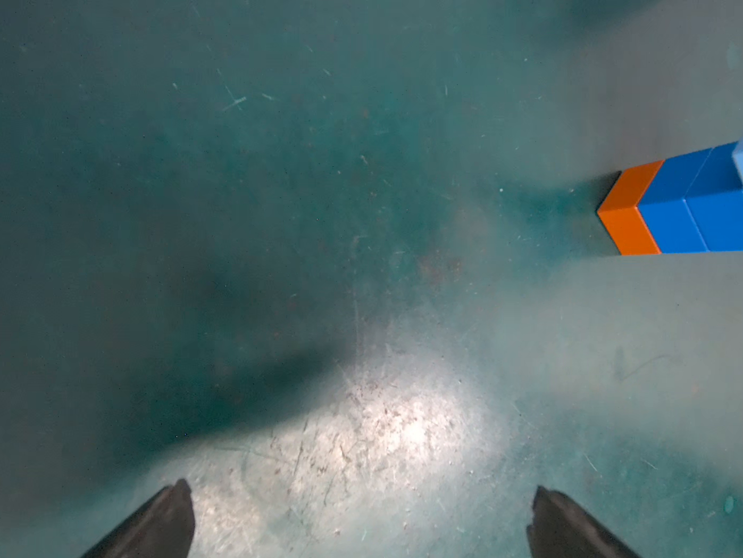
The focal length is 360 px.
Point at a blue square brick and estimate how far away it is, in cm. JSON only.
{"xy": [717, 196], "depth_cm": 13.6}
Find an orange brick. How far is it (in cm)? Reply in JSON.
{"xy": [621, 218], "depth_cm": 17.5}
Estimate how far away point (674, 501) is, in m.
0.224
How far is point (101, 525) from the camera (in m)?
0.114
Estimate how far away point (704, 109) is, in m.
0.211
